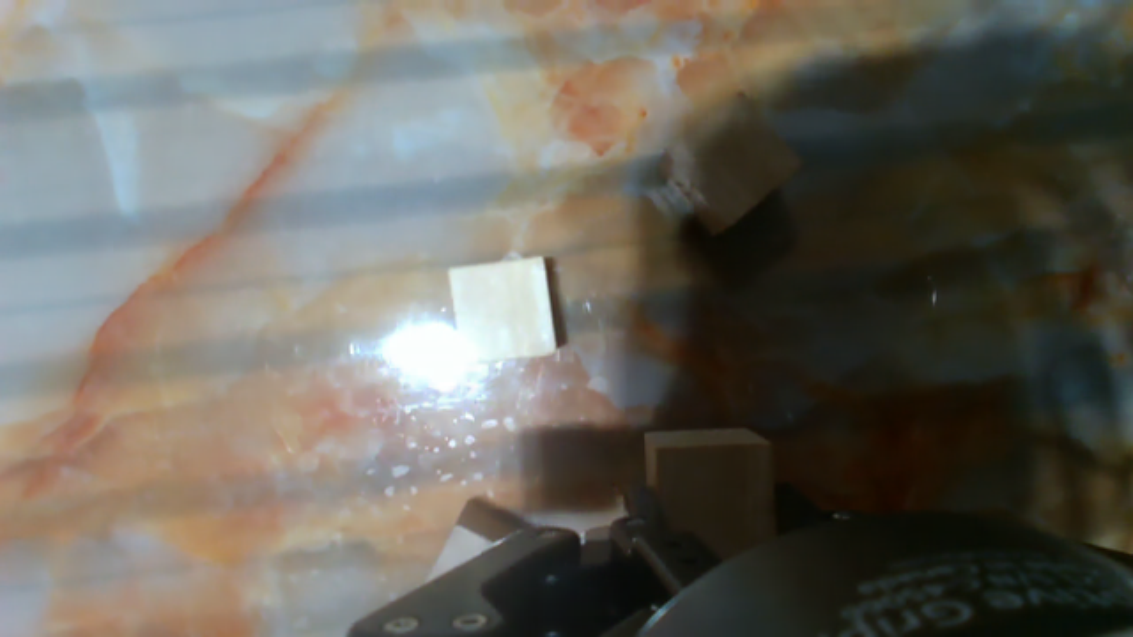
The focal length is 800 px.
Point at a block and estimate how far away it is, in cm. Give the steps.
Pixel: (501, 291)
Opposite edges: (496, 264), (509, 359)
Span in the image = sqrt((509 - 496)**2 + (359 - 264)**2) = 96 px
Physical span ~ 2.9 cm
Depth = focal length * physical span / span in the image = 800 * 2.9 / 96 = 24.2 cm
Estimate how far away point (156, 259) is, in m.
0.265
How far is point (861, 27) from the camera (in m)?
0.275
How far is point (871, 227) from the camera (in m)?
0.274
